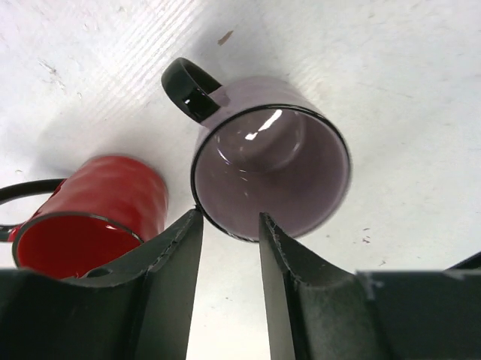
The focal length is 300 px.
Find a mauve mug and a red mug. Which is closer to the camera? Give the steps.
Mauve mug: at (271, 157), depth: about 24.4 cm
Red mug: at (101, 211), depth: about 17.5 cm
Comparison: 17.5 < 24.4
Closer: red mug
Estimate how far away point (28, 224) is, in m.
0.171
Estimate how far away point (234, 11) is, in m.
0.194
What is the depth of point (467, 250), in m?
0.321
